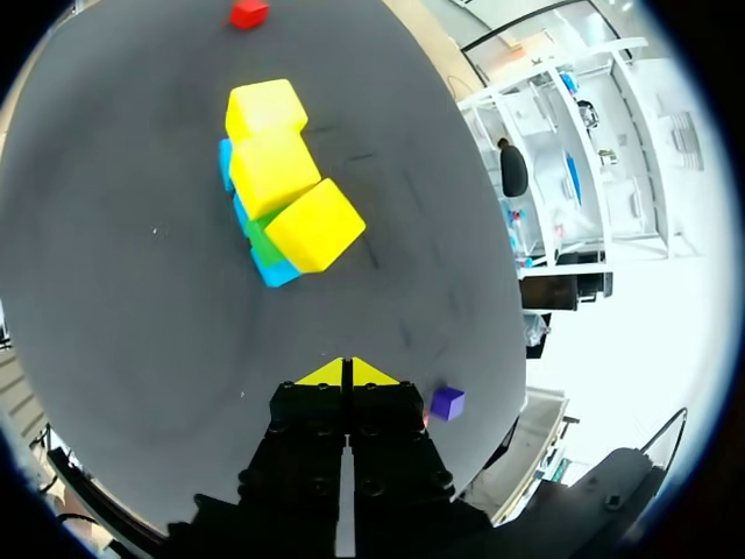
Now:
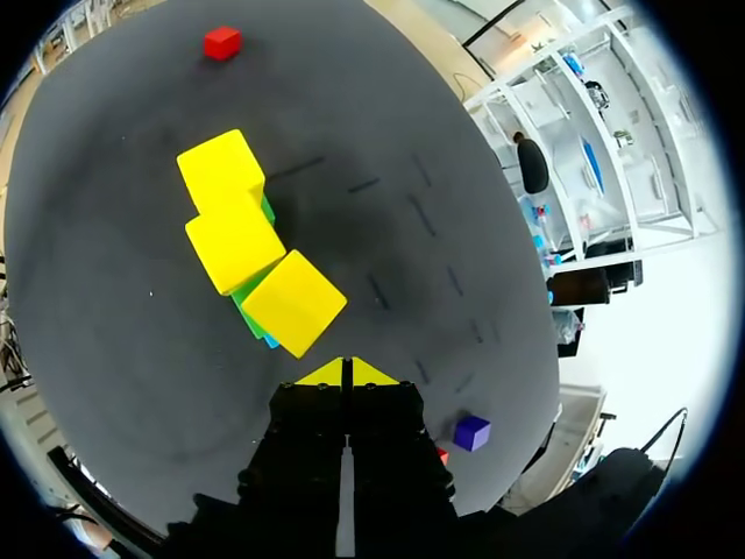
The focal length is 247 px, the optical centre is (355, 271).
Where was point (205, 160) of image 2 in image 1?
[259, 94]
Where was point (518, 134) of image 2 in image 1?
[503, 140]
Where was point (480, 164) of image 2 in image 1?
[466, 157]
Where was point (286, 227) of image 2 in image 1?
hidden
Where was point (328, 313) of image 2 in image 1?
[351, 235]
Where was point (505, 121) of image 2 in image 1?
[492, 127]
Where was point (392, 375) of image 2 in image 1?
[378, 334]
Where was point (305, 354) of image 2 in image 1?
[301, 303]
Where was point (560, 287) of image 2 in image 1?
[528, 291]
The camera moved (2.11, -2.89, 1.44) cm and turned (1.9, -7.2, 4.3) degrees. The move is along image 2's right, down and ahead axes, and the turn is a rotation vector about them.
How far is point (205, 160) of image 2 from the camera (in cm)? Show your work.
In image 1: (259, 94)
Lens distortion: too large to triangulate
Estimated depth ~ 7.8 cm
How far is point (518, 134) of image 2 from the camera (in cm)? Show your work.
In image 1: (503, 140)
Lens distortion: too large to triangulate
Estimated depth ~ 93.9 cm
